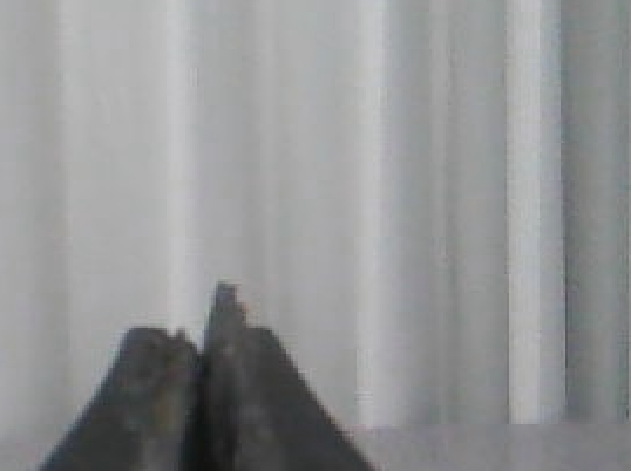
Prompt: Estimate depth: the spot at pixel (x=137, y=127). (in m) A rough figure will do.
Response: 0.79 m

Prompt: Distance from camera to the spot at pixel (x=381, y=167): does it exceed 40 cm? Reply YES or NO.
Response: YES

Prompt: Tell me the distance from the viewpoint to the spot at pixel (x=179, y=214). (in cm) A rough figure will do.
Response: 79 cm

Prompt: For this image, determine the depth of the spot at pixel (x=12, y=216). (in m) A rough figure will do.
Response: 0.78 m

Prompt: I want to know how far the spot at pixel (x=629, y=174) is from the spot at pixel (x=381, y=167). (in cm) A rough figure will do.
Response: 18 cm

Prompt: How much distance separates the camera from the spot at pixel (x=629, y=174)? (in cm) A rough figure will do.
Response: 83 cm

